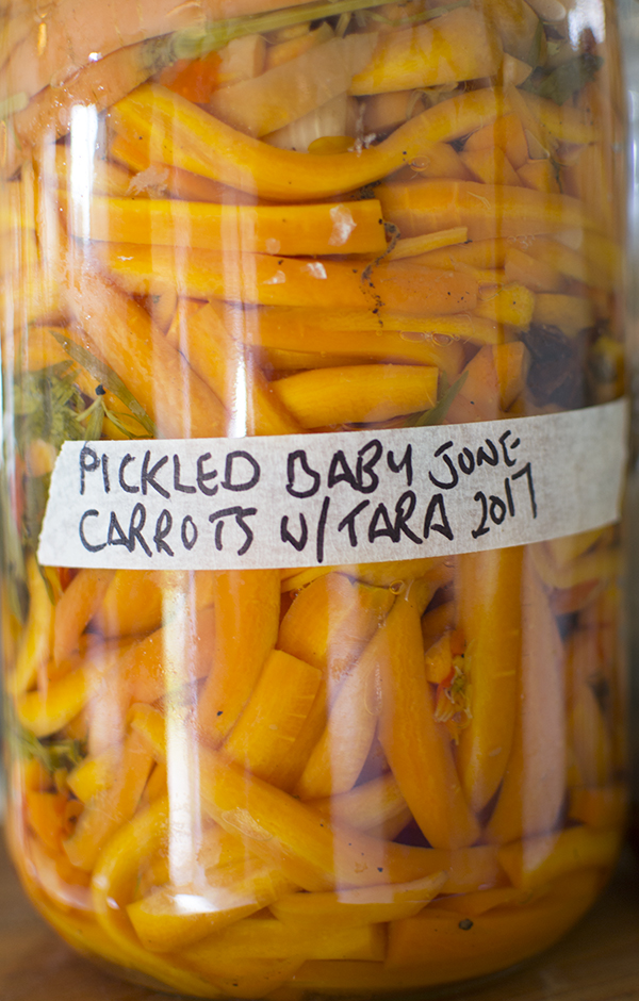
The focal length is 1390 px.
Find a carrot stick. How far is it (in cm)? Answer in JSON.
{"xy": [285, 165], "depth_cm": 24.2}
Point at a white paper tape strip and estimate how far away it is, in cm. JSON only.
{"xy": [332, 493], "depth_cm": 24.9}
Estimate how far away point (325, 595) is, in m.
0.249
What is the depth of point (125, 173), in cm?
25.1
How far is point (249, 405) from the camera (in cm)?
24.8
